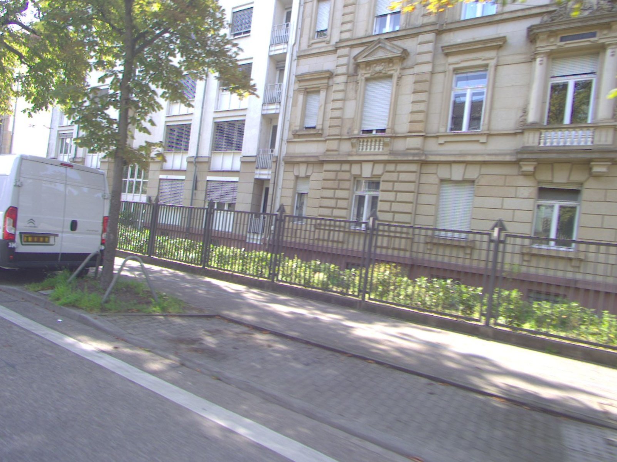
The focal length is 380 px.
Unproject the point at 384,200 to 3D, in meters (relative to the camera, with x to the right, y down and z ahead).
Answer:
(2.85, -1.12, 14.59)

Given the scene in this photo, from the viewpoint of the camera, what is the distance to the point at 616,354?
643 centimetres

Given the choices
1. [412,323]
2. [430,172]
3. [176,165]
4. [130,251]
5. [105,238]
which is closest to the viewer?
[105,238]

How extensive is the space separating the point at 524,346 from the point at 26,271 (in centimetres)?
981

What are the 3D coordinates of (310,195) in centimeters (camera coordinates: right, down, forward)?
(7, -146, 1643)

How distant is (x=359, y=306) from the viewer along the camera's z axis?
28.2ft

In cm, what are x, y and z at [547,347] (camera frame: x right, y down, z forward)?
(418, 196, 681)

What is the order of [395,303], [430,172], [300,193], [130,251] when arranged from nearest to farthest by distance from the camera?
[395,303] → [430,172] → [130,251] → [300,193]

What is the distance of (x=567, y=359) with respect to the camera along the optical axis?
651cm

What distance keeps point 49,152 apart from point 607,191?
32.7 metres

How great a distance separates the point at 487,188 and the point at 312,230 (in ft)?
22.0

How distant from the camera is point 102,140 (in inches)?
264

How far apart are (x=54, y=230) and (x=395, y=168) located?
36.6ft

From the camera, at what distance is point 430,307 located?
8.22 meters

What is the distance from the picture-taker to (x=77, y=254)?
7.88 meters

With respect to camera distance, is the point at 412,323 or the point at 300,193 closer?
the point at 412,323

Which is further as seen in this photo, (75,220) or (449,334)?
(75,220)

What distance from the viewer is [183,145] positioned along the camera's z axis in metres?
20.9

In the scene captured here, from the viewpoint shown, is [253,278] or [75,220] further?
[253,278]

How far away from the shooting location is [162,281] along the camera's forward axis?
932cm

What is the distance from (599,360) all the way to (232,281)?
8.03 metres

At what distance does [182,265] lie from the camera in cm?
1150

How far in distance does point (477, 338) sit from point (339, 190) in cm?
928
